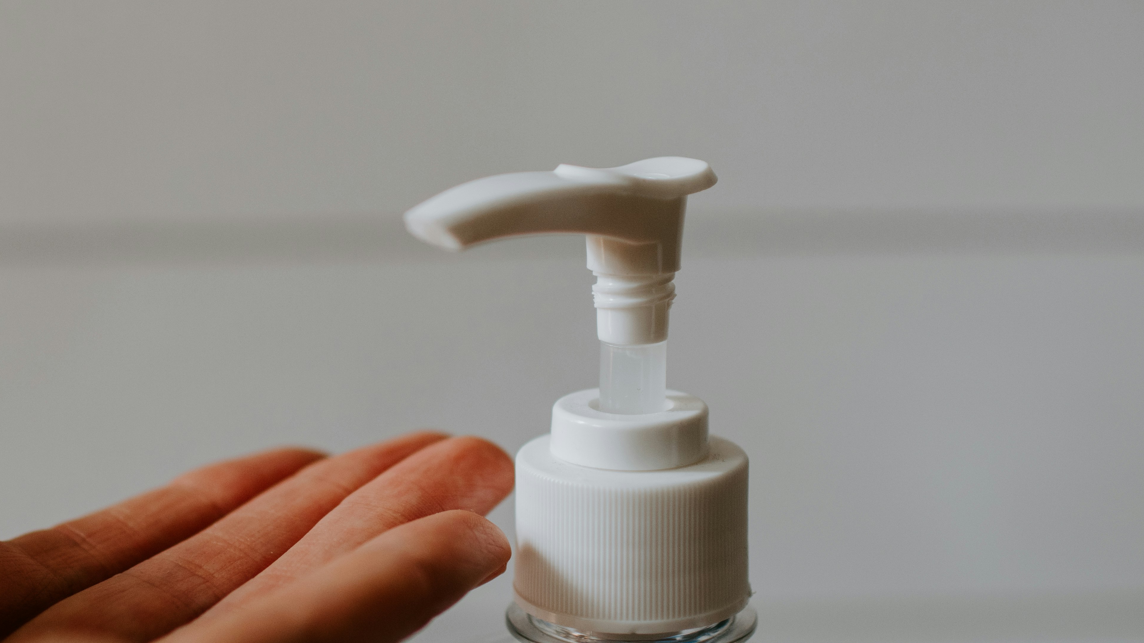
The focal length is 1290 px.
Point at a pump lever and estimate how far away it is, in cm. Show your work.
Pixel: (572, 205)
Edge pixels: (404, 215), (714, 182)
Apparent size = √((714 - 404)² + (215 - 182)²) = 312 px
Real size ≈ 4.0 cm
Distance = focal length · real size / apparent size = 1290 · 4.0 / 312 = 16.5 cm
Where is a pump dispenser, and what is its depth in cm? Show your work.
Pixel: (623, 433)
Edge pixels: (570, 166), (656, 634)
Apparent size = √((656 - 570)² + (634 - 166)²) = 476 px
Real size ≈ 6.6 cm
Distance = focal length · real size / apparent size = 1290 · 6.6 / 476 = 17.9 cm
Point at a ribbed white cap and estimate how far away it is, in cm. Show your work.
Pixel: (631, 522)
Edge pixels: (517, 468), (750, 585)
Apparent size = √((750 - 517)² + (585 - 468)²) = 261 px
Real size ≈ 3.6 cm
Distance = focal length · real size / apparent size = 1290 · 3.6 / 261 = 17.8 cm
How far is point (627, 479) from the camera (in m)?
0.176
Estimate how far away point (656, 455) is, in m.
0.178
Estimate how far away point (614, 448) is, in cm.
17.8
